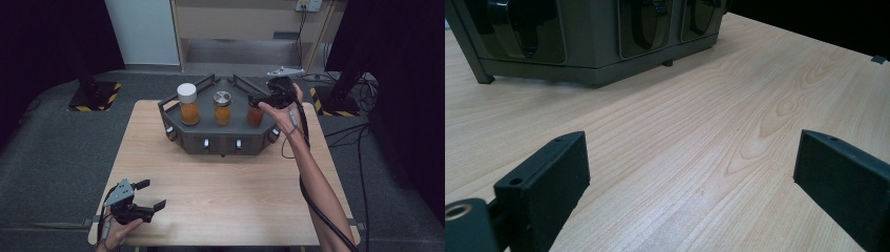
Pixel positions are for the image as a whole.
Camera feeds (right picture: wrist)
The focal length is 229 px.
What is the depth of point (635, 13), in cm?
25.2
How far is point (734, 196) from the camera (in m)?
0.18
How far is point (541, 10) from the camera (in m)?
0.21
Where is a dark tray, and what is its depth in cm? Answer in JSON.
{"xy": [581, 53], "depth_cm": 24.6}
